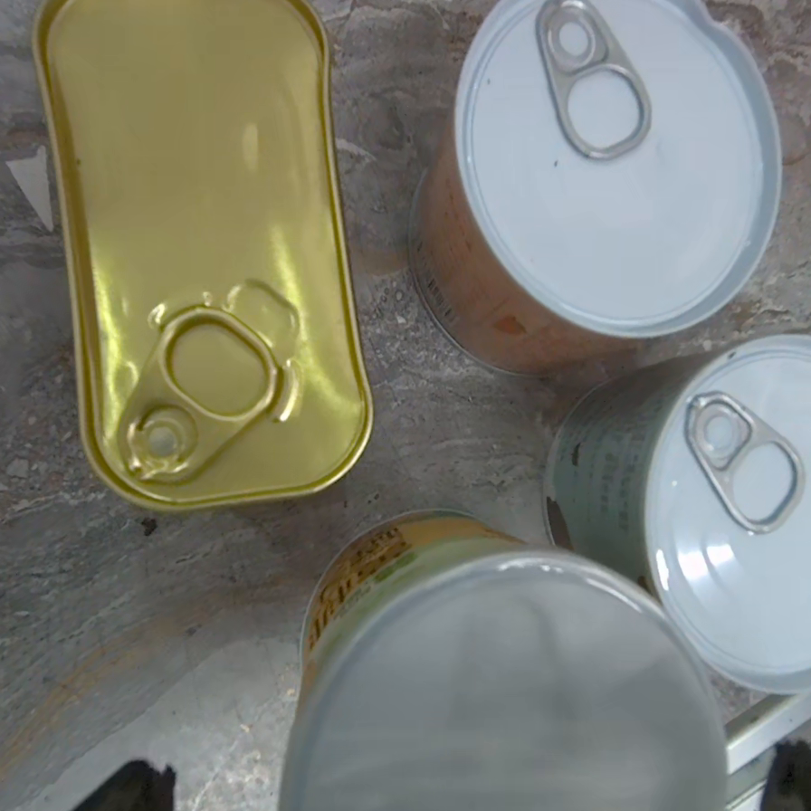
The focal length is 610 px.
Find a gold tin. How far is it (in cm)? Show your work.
Location: (183, 59)
Opposite edges: (65, 245), (340, 211)
Span in the image = √((340 - 65)² + (245 - 211)²) = 277 px
Actual span ≈ 5.3 cm
Depth = focal length × actual span / span in the image = 610 × 5.3 / 277 = 11.7 cm
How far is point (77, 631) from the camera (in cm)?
15.9
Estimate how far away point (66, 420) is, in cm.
15.9
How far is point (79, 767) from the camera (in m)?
0.16
